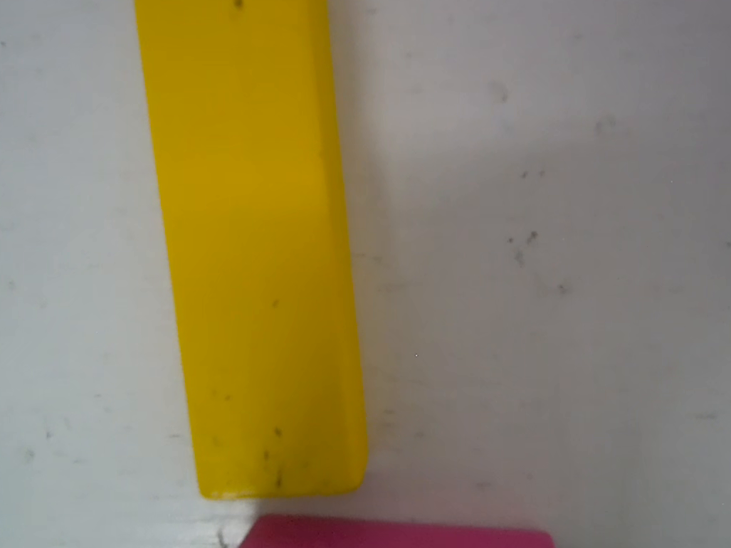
Q1. In this picture, how far from the camera is the spare yellow bar located at 248,206?
A) 80 mm
B) 38 mm
A1. A)

Q2. Please estimate how far the spare yellow bar located at 248,206 lies from the spot at 320,531.
A) 264 mm
B) 57 mm
C) 123 mm
D) 568 mm
A2. B)

Q3. What is the true 3D distance from the spot at 366,20 to the spot at 428,51? I need it in millimeters. A rough figure will do.
A3. 12 mm

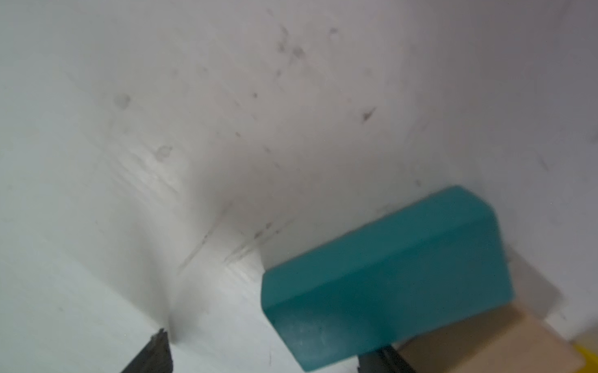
Q4. In this picture, how far from the camera is the tan bar located at 474,354?
A) 20 mm
B) 77 mm
C) 39 mm
A4. B)

Q5. Please estimate how far the spot at 44,223 lies from the tan bar located at 474,354.
A) 123 mm
B) 175 mm
A5. A)

Q6. What is the true 3D distance from the white bench located at 94,118 to the spot at 178,362?
A) 43 mm
B) 84 mm
C) 165 mm
D) 325 mm
A6. B)

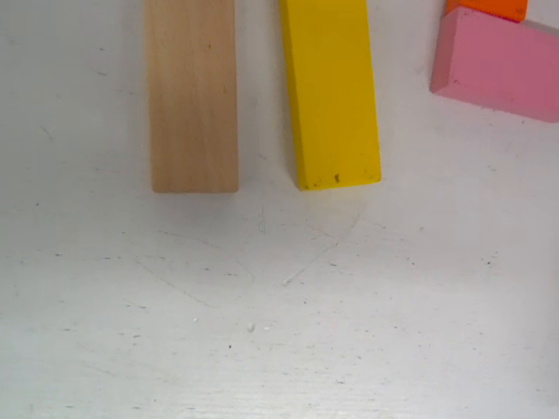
Q7. In this picture, how far from the camera is the tan block located at 193,42?
A) 66 mm
B) 175 mm
C) 40 mm
D) 107 mm
A7. B)

Q8. Please estimate how far the spot at 526,270 lies from the spot at 78,180.
A) 180 mm
B) 742 mm
C) 365 mm
D) 1508 mm
A8. A)

Q9. What is the true 3D distance from the spot at 549,390 to the tan block located at 193,42?
A) 200 mm
B) 360 mm
A9. A)

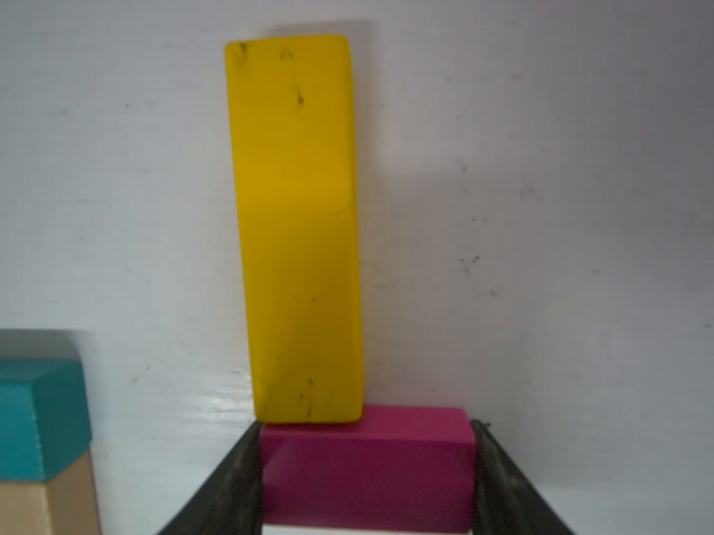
Q10. In this picture, how far from the camera is the short magenta block located at 368,467?
A) 115 mm
B) 79 mm
A10. B)

Q11. Please estimate how far the spot at 504,155 lies from the short magenta block located at 368,467.
A) 55 mm
B) 86 mm
A11. B)

Q12. What is the true 3D distance from the spot at 67,195 to the spot at 122,380?
A) 54 mm
B) 103 mm
A12. A)

